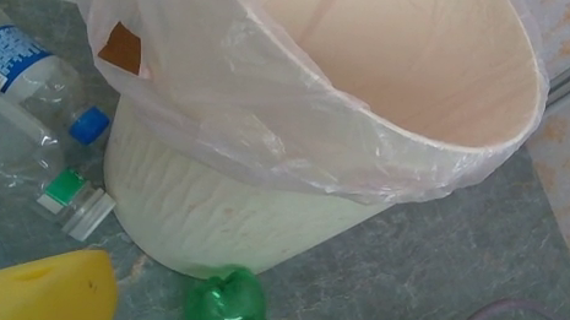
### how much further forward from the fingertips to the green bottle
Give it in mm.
200 millimetres.

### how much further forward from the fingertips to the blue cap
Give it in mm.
289 millimetres.

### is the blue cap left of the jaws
Yes.

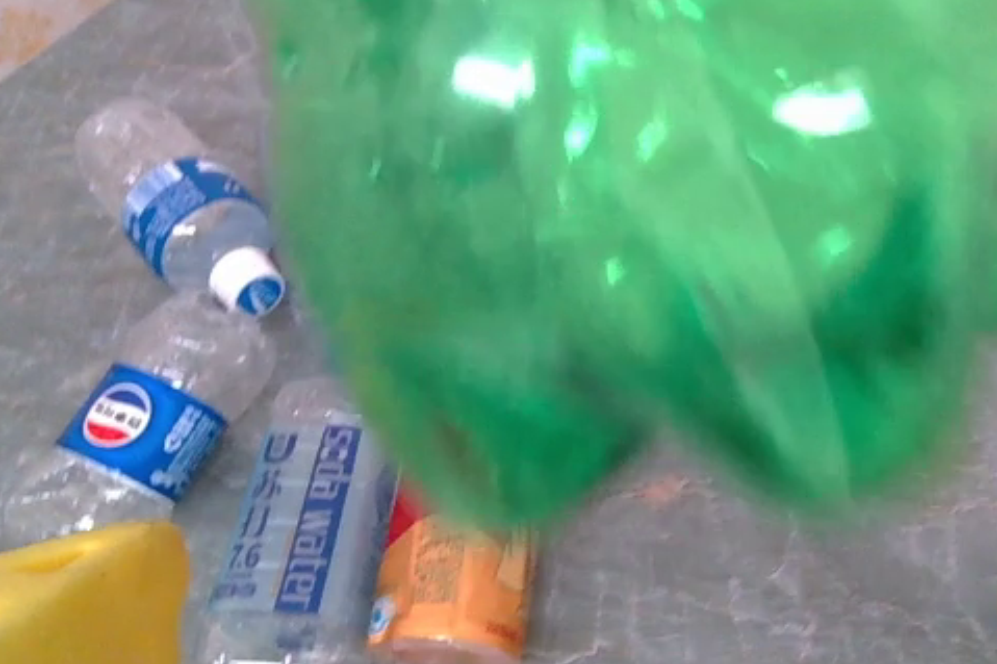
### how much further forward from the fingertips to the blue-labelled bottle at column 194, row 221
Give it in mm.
306 millimetres.

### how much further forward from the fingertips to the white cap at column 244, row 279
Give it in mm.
288 millimetres.

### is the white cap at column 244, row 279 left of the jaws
Yes.

